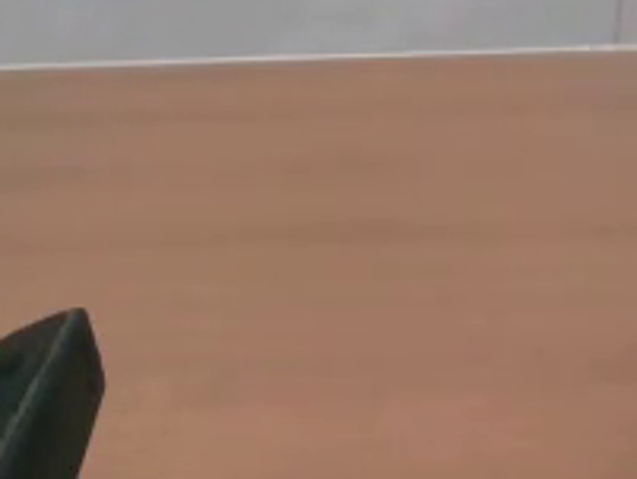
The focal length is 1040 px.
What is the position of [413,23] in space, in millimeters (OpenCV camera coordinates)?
(85, -187, 941)

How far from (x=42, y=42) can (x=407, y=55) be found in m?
0.324

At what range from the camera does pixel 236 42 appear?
3.149 ft

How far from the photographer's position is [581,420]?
47.0 centimetres

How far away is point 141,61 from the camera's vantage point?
3.200 ft

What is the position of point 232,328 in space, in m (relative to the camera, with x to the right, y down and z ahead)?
(-0.046, 0.049, 0.565)

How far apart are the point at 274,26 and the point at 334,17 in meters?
0.054

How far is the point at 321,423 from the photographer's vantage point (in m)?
0.483

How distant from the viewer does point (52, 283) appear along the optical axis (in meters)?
0.623

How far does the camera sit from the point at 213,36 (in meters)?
0.957

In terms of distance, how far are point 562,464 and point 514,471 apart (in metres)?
0.022

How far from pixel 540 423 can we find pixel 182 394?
0.176m

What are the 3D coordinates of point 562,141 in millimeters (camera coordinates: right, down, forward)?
(179, -71, 765)

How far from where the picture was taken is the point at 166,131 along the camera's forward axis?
2.725 feet

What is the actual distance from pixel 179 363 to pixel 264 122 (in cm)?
33.1

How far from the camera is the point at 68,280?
626 millimetres

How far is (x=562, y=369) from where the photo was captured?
508 millimetres
